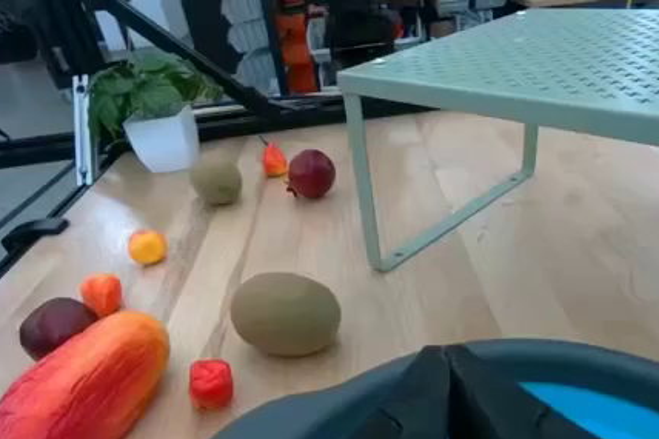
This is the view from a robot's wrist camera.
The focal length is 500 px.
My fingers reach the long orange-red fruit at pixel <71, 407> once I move 17.3 cm to the left, 9.2 cm down and 11.4 cm forward.
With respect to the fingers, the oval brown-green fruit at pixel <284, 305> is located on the left.
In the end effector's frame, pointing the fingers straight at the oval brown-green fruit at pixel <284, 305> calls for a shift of 7.9 cm to the left and 6.7 cm down.
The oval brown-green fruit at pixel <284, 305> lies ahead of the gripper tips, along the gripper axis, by 18.7 cm.
